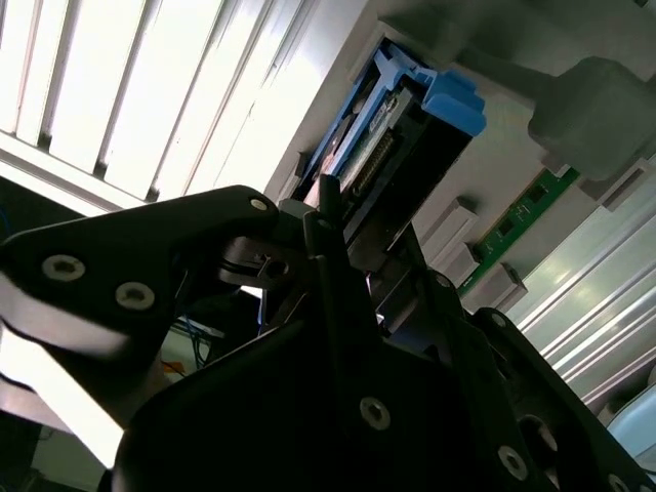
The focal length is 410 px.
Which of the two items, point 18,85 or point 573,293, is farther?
point 573,293

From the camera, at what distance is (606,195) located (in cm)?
25.3

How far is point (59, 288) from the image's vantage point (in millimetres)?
65

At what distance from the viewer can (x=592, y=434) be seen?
9.3cm

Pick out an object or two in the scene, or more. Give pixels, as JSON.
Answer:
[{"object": "disk", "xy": [451, 103]}]

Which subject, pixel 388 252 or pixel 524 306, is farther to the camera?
pixel 524 306

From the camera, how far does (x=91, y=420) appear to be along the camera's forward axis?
0.07 meters

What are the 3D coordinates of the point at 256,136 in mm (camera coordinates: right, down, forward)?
(-47, -72, 274)

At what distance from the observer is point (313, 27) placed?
0.782 feet

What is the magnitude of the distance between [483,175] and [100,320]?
258mm

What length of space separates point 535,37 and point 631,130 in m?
0.14

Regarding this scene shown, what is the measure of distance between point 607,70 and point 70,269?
14.3 cm

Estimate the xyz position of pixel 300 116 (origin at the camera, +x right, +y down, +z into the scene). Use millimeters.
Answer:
(-17, -84, 265)

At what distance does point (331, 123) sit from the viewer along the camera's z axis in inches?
10.08

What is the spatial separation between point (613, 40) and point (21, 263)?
0.971 ft

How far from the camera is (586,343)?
1.172ft

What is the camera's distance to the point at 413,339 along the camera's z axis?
112mm
